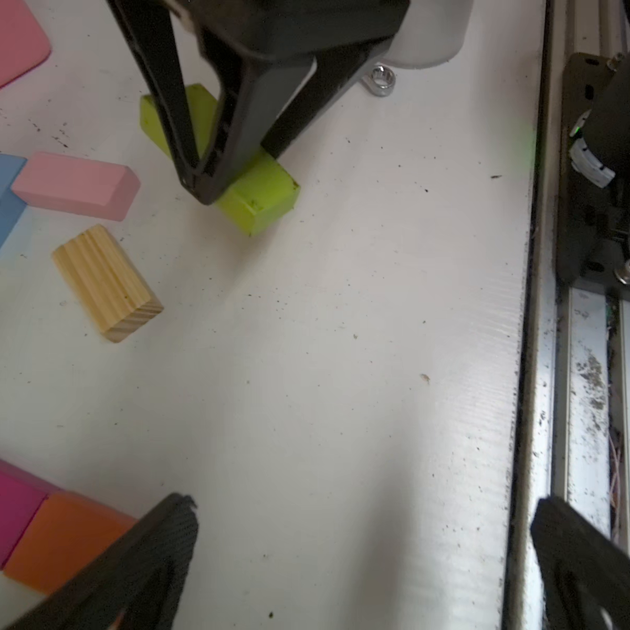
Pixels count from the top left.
Would the small wrench at pixel (x=379, y=84) remain out ahead of the end effector after it moves 20 centimetres forward? Return a boolean. Answer: true
How much lateral travel brings the tool tip in line with the block at pixel (x=259, y=196)? Answer: 5 centimetres to the left
How far should the end effector advance along its axis to be level with the block at pixel (x=259, y=196)? Answer: 11 centimetres
